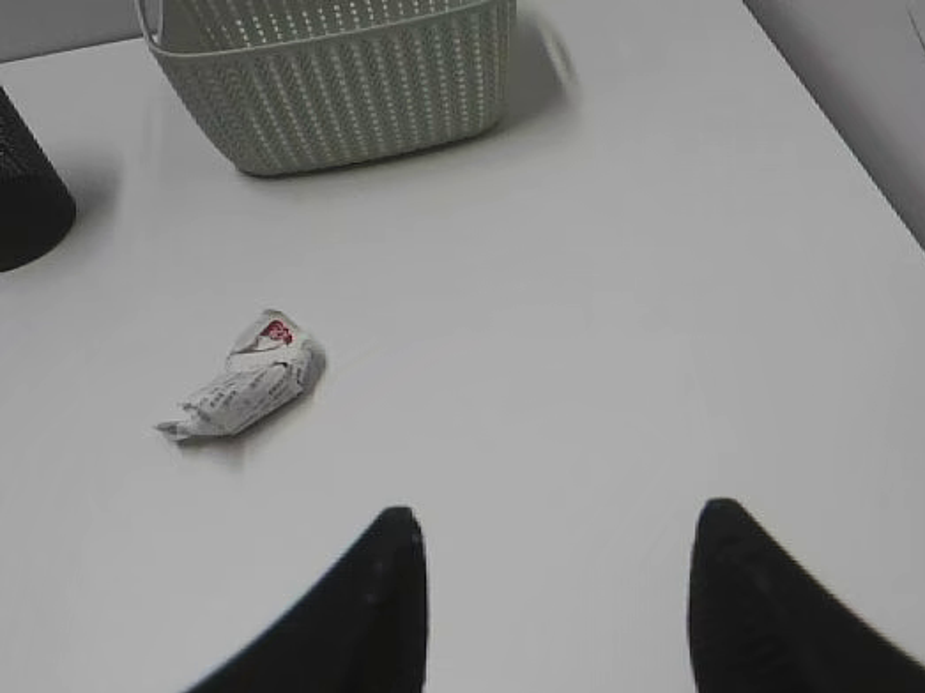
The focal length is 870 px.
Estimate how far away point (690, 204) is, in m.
0.470
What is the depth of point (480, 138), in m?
0.514
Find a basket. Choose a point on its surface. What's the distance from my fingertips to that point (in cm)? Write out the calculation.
Where the fingertips would meet: at (561, 573), depth ≈ 12.1 cm
Basket: at (336, 80), depth ≈ 45.0 cm
Ahead = object depth - fingertip depth = 45.0 - 12.1 = 32.9 cm
Right of the fingertips ≈ -11.9 cm
Down from the fingertips ≈ -18.6 cm
Total distance = √(ahead² + right² + down²) = √(32.9² + (-11.9)² + (-18.6)²) = 39.6 cm
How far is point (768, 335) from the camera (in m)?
0.415
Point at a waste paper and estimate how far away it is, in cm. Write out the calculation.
Location: (239, 380)
Edges: (204, 441), (305, 330)
Span in the image = √((305 - 204)² + (441 - 330)²) = 150 px
Real span ≈ 6.7 cm
Depth = focal length × real span / span in the image = 870 × 6.7 / 150 = 38.9 cm
